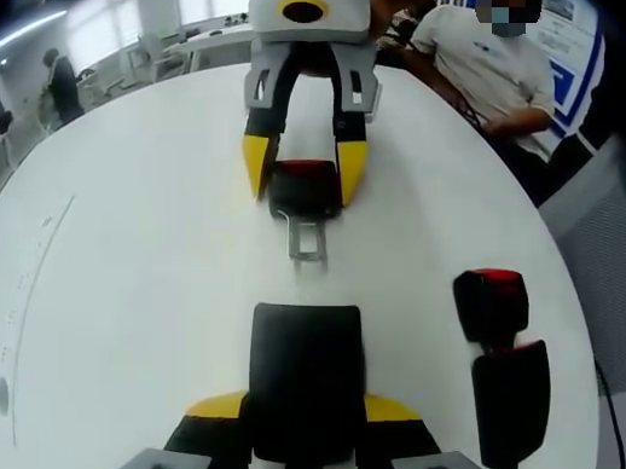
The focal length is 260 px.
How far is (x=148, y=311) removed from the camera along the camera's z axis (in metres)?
0.139

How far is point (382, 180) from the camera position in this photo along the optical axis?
0.228m

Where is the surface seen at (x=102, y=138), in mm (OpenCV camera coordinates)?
(-352, -186, 309)

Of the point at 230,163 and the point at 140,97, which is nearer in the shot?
the point at 230,163

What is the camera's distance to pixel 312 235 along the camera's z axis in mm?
181

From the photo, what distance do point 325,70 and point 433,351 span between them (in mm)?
236

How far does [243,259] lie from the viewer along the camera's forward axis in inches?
6.59

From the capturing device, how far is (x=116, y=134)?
12.08 inches

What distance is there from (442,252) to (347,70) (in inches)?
6.05

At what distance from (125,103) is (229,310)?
1.950 ft

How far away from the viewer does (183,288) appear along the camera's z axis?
0.496ft

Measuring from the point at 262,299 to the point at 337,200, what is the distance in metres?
0.090

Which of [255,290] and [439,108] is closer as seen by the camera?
[255,290]

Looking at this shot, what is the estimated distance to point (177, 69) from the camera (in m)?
2.209

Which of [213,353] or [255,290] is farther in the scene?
[255,290]

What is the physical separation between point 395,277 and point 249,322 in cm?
9.9

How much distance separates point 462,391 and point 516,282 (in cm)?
7.9

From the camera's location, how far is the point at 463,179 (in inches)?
9.72

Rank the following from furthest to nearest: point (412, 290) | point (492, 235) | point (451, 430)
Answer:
1. point (492, 235)
2. point (412, 290)
3. point (451, 430)

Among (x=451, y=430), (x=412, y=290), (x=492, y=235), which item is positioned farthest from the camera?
(x=492, y=235)

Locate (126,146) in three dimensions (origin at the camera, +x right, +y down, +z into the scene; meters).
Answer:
(-0.253, -0.135, 0.274)

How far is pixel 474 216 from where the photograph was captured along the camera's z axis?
21.1cm

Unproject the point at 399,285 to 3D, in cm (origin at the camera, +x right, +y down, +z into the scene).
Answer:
(5.8, 3.3, 16.1)
